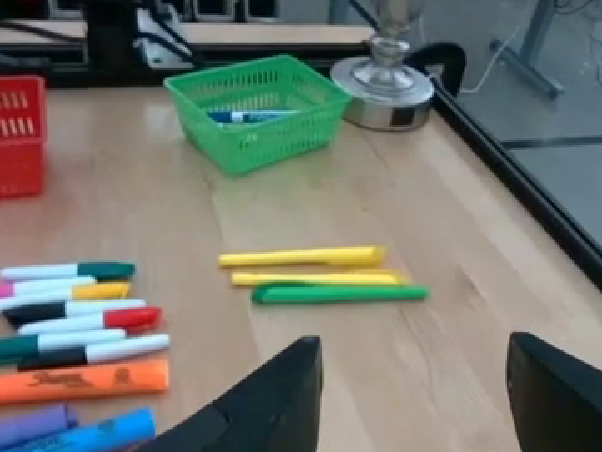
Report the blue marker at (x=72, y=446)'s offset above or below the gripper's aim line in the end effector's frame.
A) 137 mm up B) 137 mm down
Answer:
B) 137 mm down
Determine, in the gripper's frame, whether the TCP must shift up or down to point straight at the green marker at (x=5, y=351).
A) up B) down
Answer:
B) down
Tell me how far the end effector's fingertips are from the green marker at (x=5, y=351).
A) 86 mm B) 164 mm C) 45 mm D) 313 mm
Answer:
D) 313 mm
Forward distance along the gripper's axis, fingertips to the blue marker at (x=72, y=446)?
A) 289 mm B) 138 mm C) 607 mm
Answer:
B) 138 mm
